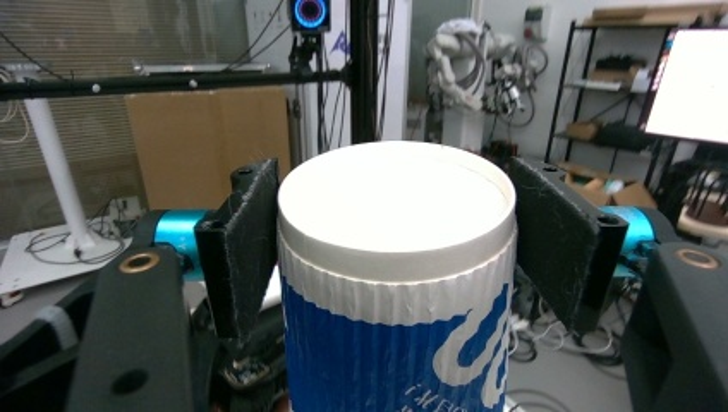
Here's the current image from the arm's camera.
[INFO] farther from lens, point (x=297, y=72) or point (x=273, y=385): Point (x=297, y=72)
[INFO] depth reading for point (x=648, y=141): 2.53 metres
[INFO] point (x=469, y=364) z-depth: 0.08 metres
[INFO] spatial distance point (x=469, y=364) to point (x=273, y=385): 0.14 metres
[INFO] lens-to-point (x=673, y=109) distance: 1.32 metres
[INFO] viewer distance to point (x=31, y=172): 2.09 metres
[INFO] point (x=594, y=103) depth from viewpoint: 2.99 metres
